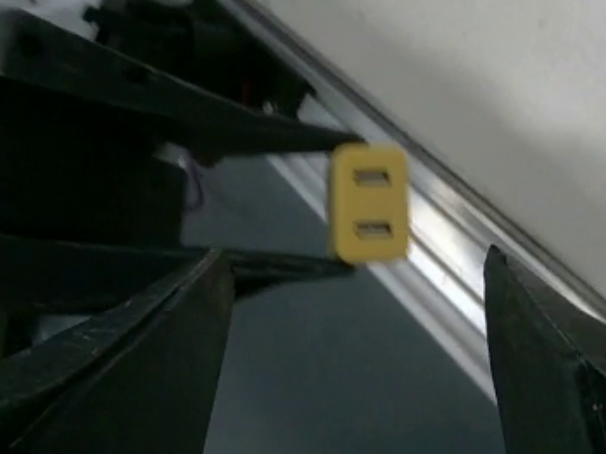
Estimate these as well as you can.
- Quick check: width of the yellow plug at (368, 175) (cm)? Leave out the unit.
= 2.7
